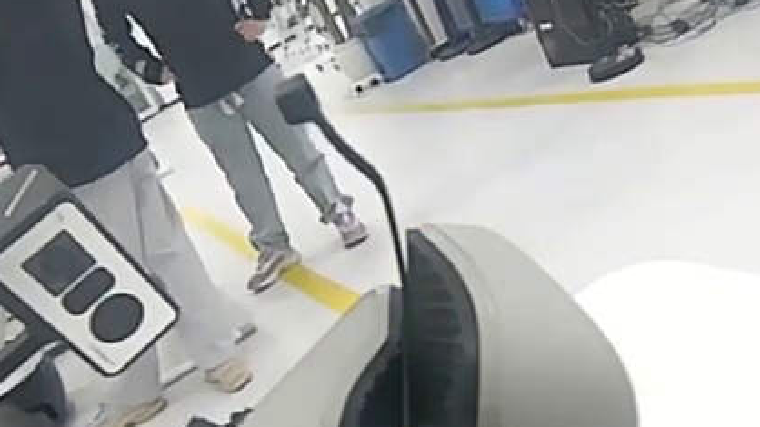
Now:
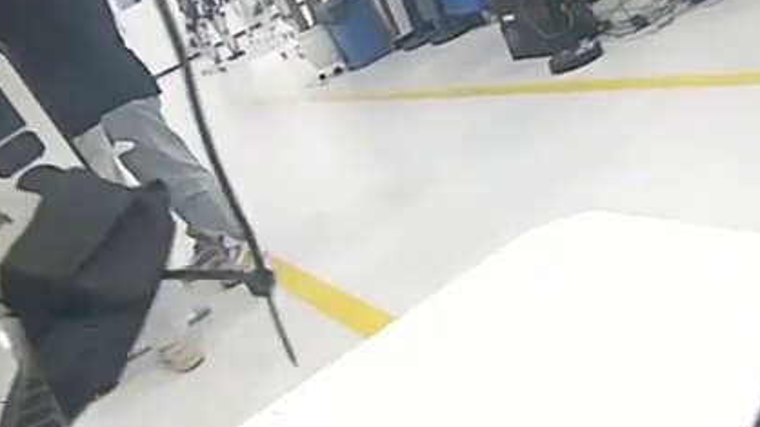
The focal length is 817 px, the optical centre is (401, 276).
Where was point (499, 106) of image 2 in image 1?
[538, 116]
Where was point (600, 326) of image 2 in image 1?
[677, 392]
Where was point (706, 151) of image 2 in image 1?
[753, 160]
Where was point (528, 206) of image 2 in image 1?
[571, 219]
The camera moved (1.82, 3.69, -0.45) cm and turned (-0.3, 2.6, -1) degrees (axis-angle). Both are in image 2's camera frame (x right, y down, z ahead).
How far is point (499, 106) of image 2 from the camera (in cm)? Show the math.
Match in image 1: (538, 116)
Lens distortion: small
Corrected for the turn = (538, 116) rotated by (0.3, -2.6, 1) degrees = (503, 115)
Disparity in y = 115 - 106 = 9 px, too small to triangulate
Estimated depth ≈ 360.3 cm
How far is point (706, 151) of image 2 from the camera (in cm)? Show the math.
Match in image 1: (753, 160)
Lens distortion: small
Corrected for the turn = (753, 160) rotated by (0.3, -2.6, 1) degrees = (712, 164)
Disparity in y = 164 - 151 = 13 px
Pixels from centre = 164 - 276 = -112 px
Depth = (focal length × move down - pixels from centre × move ahead) / disparity = (817 × 3.69 - (-112) × (-0.45)) / 13 = (3014.73 - 50.4) / 13 = 2964.33 / 13 = 228.0 cm
